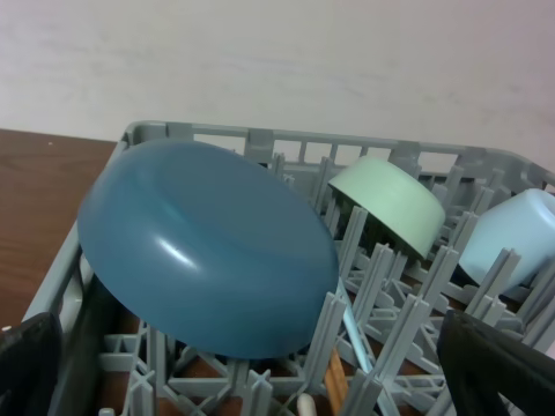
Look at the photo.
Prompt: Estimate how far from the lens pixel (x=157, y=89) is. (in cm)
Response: Its depth is about 53.3 centimeters.

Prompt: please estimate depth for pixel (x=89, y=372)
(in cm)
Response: It's about 23.2 centimeters away.

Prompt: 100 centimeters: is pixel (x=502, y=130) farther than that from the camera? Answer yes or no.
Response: No

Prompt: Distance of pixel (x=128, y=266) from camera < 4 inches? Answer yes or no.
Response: No

